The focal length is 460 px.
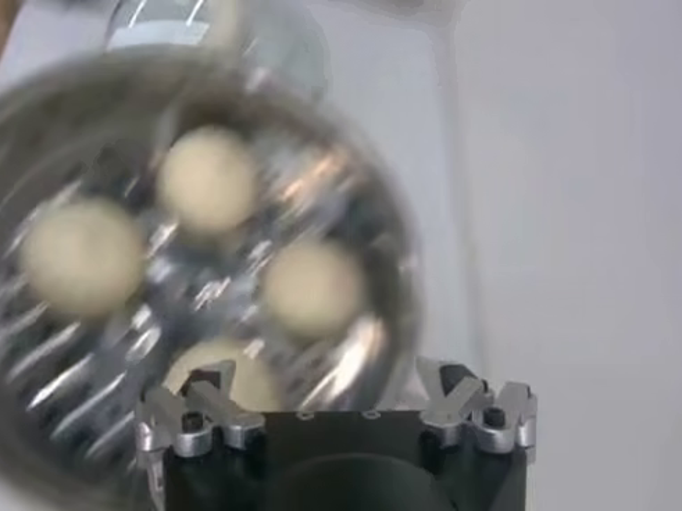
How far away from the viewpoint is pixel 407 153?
0.70 metres

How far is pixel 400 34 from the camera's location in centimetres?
75.6

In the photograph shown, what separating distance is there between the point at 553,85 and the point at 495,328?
0.27 metres

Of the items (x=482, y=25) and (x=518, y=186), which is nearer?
(x=518, y=186)

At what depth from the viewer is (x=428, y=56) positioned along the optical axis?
69.6 cm

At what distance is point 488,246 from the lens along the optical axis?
20.90 inches

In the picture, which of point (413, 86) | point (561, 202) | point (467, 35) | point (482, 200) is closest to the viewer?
point (561, 202)

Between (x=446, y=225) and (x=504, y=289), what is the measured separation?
0.14 metres

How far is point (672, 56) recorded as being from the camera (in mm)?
524

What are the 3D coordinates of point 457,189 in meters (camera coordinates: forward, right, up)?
(0.595, 0.146, 0.083)

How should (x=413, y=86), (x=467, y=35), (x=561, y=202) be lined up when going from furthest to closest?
(x=413, y=86) → (x=467, y=35) → (x=561, y=202)

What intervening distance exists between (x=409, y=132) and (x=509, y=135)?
210mm

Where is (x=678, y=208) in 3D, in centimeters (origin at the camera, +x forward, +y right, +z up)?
(49.0, 34.1, 4.7)

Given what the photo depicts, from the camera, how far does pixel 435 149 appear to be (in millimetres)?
649

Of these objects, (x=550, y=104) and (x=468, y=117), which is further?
(x=468, y=117)

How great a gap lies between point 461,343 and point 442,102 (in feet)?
1.09

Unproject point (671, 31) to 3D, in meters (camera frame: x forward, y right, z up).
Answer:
(0.531, 0.359, 0.245)

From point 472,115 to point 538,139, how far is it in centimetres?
11.4

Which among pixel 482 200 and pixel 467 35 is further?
pixel 467 35

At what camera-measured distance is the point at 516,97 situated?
0.53 meters

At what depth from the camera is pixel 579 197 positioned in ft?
1.60

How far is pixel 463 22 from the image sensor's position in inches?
24.82

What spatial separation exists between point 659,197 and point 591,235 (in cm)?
8.6
